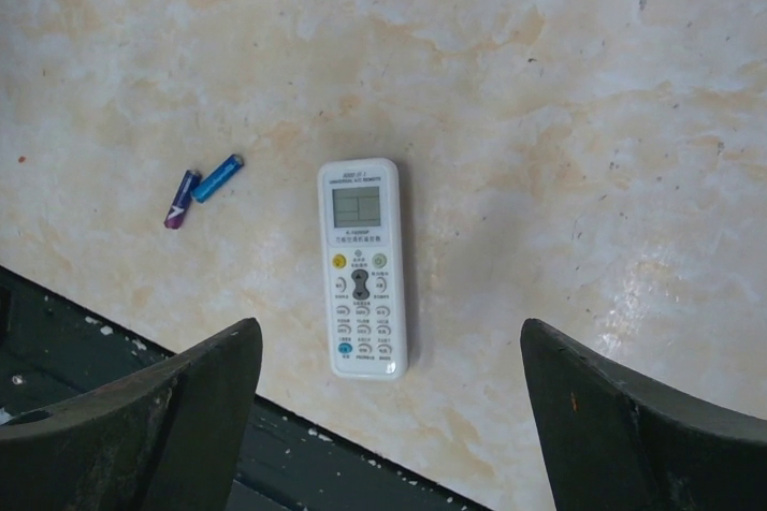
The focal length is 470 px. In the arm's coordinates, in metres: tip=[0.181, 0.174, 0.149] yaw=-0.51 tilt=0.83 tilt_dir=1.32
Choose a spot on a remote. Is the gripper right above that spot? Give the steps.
Remote: pixel (357, 183)
Where the gripper would land: (457, 279)
Gap right in the image ≈ -0.055 m
Gap up in the image ≈ 0.057 m
Image right, in the arm's axes = (cos(yaw), sin(yaw)) = (cos(-0.51), sin(-0.51)) = (0.873, -0.488)
Image up, in the arm's axes = (-sin(yaw), cos(yaw)) = (0.488, 0.873)
Move = gap right · image right + gap up · image up = -0.055 · (0.873, -0.488) + 0.057 · (0.488, 0.873) = (-0.020, 0.077) m
Target = tip + move = (0.181, 0.174) + (-0.020, 0.077) = (0.161, 0.251) m
Length of the move = √((-0.020)² + 0.077²) = 0.080 m
Lined up (within 0.02 m)? 0.080 ≥ 0.02, so no
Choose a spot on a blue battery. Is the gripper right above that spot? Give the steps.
Blue battery: pixel (233, 163)
Where the gripper would land: (457, 279)
Gap right in the image ≈ -0.147 m
Gap up in the image ≈ 0.072 m
Image right, in the arm's axes = (cos(yaw), sin(yaw)) = (cos(-0.51), sin(-0.51)) = (0.873, -0.488)
Image up, in the arm's axes = (-sin(yaw), cos(yaw)) = (0.488, 0.873)
Move = gap right · image right + gap up · image up = -0.147 · (0.873, -0.488) + 0.072 · (0.488, 0.873) = (-0.093, 0.135) m
Target = tip + move = (0.181, 0.174) + (-0.093, 0.135) = (0.088, 0.309) m
Length of the move = √((-0.093)² + 0.135²) = 0.164 m
Lined up (within 0.02 m)? 0.164 ≥ 0.02, so no
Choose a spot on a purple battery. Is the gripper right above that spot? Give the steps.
Purple battery: pixel (173, 222)
Where the gripper would land: (457, 279)
Gap right in the image ≈ -0.198 m
Gap up in the image ≈ 0.034 m
Image right, in the arm's axes = (cos(yaw), sin(yaw)) = (cos(-0.51), sin(-0.51)) = (0.873, -0.488)
Image up, in the arm's axes = (-sin(yaw), cos(yaw)) = (0.488, 0.873)
Move = gap right · image right + gap up · image up = -0.198 · (0.873, -0.488) + 0.034 · (0.488, 0.873) = (-0.156, 0.126) m
Target = tip + move = (0.181, 0.174) + (-0.156, 0.126) = (0.025, 0.300) m
Length of the move = √((-0.156)² + 0.126²) = 0.201 m
Lined up (within 0.02 m)? 0.201 ≥ 0.02, so no
